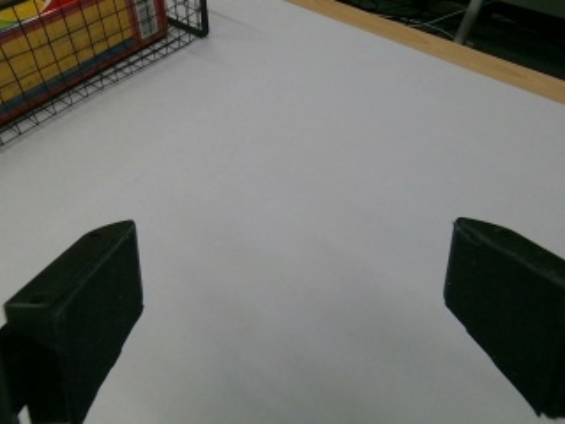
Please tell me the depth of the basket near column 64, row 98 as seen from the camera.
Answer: Around 10.7 inches.
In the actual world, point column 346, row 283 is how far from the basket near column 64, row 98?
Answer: Straight line: 9.4 inches.
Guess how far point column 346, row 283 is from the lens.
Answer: It's roughly 8.0 inches from the lens.
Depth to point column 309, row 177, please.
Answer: The depth is 9.6 inches.
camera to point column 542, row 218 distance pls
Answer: Somewhere near 9.5 inches.
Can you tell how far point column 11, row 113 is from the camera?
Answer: The depth is 10.0 inches.
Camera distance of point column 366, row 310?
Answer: I'd estimate 7.6 inches.
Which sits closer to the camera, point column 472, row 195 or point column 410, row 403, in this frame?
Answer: Point column 410, row 403 is the nearer one.
